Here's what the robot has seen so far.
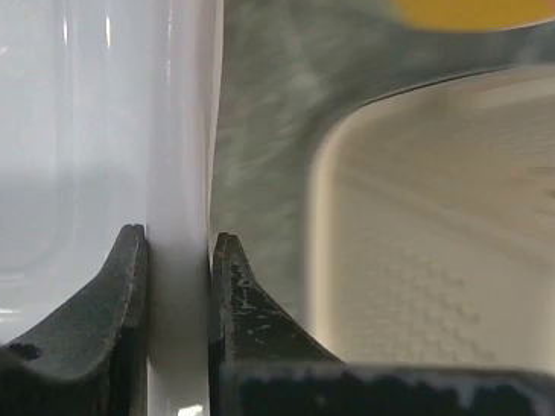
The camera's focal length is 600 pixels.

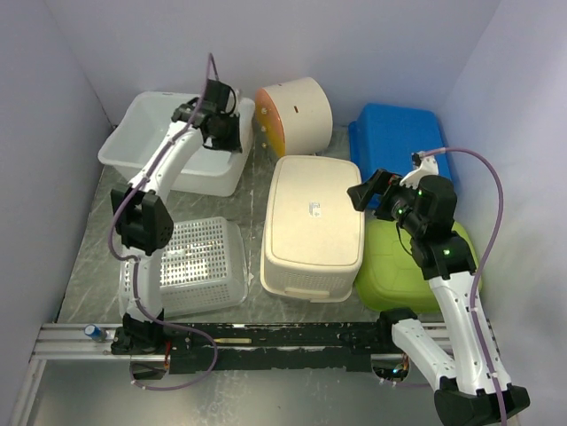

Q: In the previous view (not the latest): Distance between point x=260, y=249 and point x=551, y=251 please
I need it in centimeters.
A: 19 centimetres
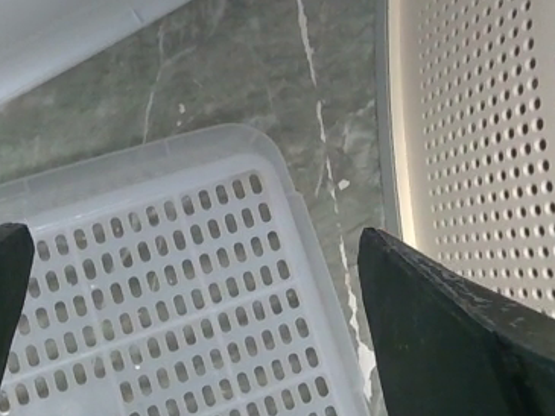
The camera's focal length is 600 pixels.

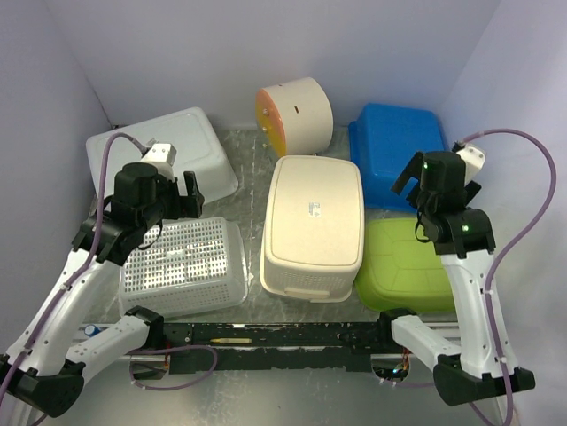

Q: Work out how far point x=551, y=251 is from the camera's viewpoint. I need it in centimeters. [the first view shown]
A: 20 centimetres
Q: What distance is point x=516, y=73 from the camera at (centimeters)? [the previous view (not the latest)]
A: 31 centimetres
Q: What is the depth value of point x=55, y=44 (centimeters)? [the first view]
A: 25 centimetres
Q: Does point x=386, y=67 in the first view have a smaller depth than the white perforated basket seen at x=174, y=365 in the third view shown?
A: nope
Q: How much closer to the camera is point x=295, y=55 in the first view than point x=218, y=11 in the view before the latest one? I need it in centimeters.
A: 9 centimetres
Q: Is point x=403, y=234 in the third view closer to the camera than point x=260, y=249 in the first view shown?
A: nope
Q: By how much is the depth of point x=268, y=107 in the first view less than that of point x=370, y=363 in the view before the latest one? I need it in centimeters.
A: 9 centimetres
